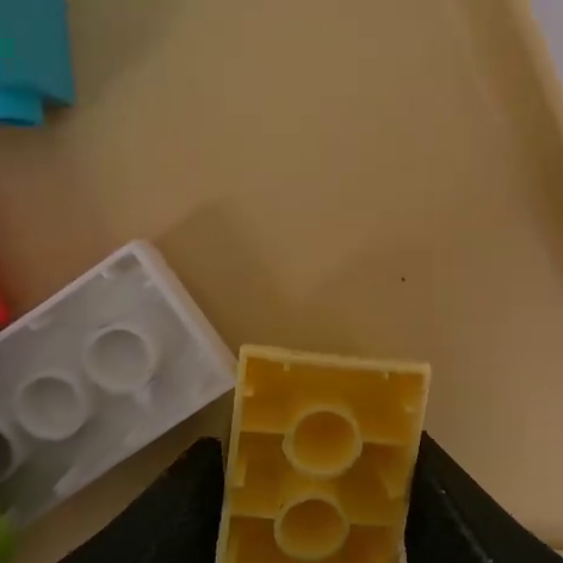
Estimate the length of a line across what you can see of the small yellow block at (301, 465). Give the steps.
True span: about 3.1 cm
Opposite edges: (228, 457), (411, 478)
Span in pixels = sqrt((411 - 228)^2 + (478 - 457)^2) = 184 px
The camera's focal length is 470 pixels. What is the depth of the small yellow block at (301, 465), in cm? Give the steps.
Distance = focal length * true span / span in pixels = 470 * 3.1 / 184 = 7.9 cm
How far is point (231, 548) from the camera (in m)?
0.080
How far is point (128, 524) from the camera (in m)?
0.060
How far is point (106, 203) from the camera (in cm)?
9.5
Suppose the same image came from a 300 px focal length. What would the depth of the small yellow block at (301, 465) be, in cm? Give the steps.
Distance = focal length * true span / span in pixels = 300 * 3.1 / 184 = 5.1 cm
